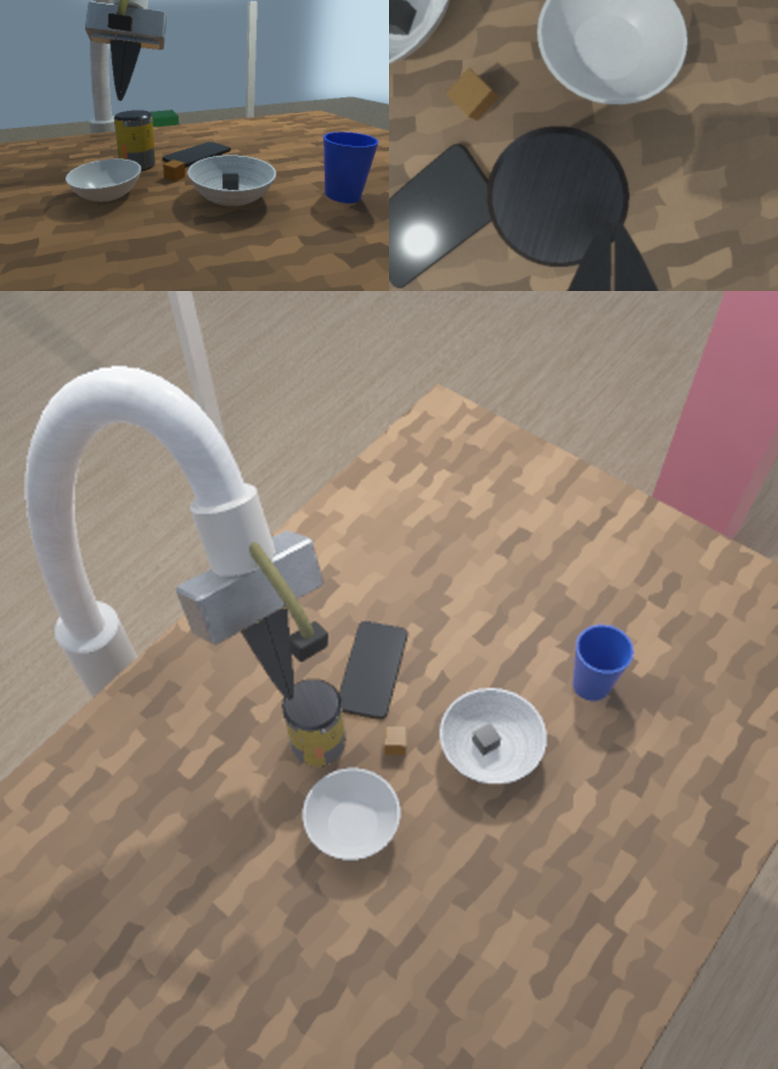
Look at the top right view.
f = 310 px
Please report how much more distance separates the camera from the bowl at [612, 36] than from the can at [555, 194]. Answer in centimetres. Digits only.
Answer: 11.3
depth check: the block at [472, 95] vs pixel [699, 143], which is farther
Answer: pixel [699, 143]
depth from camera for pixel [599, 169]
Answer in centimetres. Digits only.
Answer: 15.1
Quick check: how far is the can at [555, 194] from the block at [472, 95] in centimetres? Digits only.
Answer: 12.6
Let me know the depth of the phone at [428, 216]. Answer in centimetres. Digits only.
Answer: 24.3
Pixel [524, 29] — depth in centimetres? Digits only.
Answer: 26.3
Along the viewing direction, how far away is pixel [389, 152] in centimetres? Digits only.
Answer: 25.1
